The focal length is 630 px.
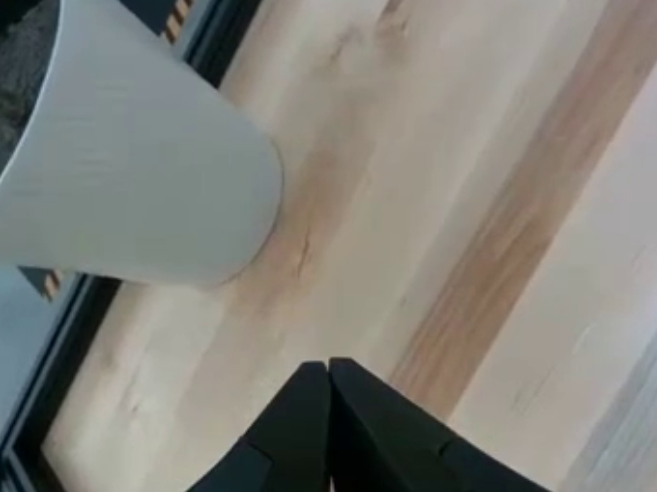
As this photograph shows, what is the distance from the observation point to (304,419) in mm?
78

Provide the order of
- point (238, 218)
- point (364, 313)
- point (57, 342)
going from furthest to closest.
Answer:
point (57, 342) > point (238, 218) > point (364, 313)

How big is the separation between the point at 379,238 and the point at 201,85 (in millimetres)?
104

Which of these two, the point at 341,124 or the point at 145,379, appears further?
the point at 145,379

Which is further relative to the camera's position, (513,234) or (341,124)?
(341,124)

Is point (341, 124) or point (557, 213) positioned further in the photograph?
point (341, 124)

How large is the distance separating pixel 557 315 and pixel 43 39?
0.231 meters

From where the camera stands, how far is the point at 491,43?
0.270 metres

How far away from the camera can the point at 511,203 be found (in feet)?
0.804

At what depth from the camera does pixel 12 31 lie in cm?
27.6

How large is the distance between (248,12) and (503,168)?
19.5 cm

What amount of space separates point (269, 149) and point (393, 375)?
13.3cm

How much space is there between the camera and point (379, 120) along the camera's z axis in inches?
11.55

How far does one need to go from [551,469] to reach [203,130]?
184mm

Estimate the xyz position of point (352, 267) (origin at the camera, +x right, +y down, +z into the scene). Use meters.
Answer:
(0.010, 0.010, 0.278)

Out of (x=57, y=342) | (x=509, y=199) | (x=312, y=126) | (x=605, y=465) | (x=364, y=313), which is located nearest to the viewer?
(x=605, y=465)

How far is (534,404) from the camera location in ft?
0.716

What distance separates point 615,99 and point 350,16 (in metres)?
0.142

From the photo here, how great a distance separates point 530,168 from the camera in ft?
0.802

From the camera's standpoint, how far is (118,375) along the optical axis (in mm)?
354

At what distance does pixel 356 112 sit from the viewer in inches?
11.95

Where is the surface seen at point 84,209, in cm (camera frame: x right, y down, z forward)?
(-9.2, -1.4, 22.8)

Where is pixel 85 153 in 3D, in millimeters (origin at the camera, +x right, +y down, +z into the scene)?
(-86, -33, 216)
